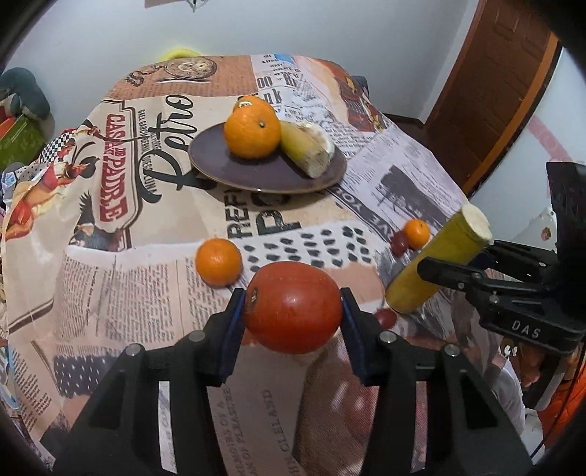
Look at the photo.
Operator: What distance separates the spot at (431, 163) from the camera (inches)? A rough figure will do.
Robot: 14 inches
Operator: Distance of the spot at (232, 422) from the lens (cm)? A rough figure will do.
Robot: 11 centimetres
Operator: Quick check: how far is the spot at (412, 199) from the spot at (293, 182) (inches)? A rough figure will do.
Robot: 7 inches
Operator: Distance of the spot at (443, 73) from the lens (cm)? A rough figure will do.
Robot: 129 centimetres
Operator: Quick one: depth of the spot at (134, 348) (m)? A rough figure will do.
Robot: 0.06 metres
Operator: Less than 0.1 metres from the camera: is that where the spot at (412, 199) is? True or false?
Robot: false
